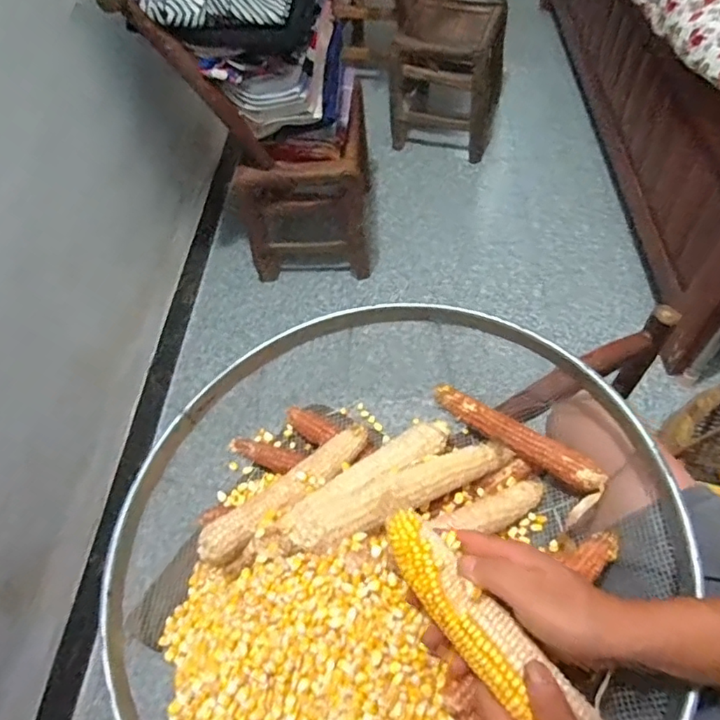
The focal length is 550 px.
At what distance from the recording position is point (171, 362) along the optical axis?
1.137m

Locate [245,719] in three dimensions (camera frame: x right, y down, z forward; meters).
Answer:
(-0.090, 0.286, 0.451)

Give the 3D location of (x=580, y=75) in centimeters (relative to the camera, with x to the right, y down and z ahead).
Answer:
(70.1, -90.4, 171.4)

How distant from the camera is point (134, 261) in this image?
112.7 cm

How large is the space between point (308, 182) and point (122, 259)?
398mm

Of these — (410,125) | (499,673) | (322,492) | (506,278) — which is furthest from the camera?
(410,125)

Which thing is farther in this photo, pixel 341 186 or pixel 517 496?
pixel 341 186

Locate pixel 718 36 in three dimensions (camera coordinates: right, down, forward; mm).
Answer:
(618, -559, 919)

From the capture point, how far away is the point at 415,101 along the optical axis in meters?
1.523

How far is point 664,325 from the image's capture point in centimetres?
70.0

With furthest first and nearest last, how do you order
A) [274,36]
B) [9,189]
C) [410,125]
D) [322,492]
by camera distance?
[410,125] > [9,189] > [274,36] > [322,492]

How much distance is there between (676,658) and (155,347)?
3.209 ft

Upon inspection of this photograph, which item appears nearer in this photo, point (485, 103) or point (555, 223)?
point (555, 223)

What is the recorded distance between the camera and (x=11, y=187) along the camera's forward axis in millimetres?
961

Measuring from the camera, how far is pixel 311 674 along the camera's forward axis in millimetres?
461

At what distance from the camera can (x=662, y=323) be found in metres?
0.701

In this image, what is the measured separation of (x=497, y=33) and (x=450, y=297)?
785 millimetres

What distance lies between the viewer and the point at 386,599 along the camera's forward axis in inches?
18.85

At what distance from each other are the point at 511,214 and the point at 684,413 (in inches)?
30.78

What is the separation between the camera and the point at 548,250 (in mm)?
1315

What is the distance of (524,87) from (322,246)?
3.208 ft

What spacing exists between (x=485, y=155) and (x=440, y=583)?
4.528 ft

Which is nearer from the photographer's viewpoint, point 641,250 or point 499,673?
point 499,673
